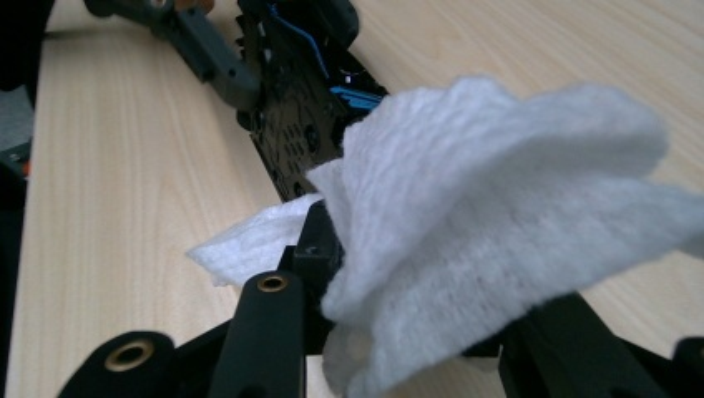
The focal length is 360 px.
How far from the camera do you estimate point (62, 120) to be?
21.8 centimetres

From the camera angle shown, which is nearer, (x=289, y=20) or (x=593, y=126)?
(x=593, y=126)

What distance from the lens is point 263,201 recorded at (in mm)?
169

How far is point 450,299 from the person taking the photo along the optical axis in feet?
0.204

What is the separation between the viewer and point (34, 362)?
0.454 feet

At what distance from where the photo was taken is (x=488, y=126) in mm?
63

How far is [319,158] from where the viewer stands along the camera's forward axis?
105 millimetres

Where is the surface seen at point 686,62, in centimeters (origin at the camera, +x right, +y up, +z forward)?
(17.7, 7.2, 19.0)

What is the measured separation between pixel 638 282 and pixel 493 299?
0.362 feet

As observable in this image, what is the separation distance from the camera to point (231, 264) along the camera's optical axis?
0.107 m

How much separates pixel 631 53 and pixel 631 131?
0.641 feet

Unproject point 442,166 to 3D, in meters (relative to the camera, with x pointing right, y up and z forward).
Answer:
(0.016, 0.006, 0.064)

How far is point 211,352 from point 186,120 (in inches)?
6.97

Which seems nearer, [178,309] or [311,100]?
[311,100]

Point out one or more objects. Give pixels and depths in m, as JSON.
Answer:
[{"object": "white wipe", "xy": [498, 206], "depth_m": 0.060}]

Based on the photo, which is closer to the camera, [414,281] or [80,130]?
[414,281]

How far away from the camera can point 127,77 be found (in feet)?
0.778

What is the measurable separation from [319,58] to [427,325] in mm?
75
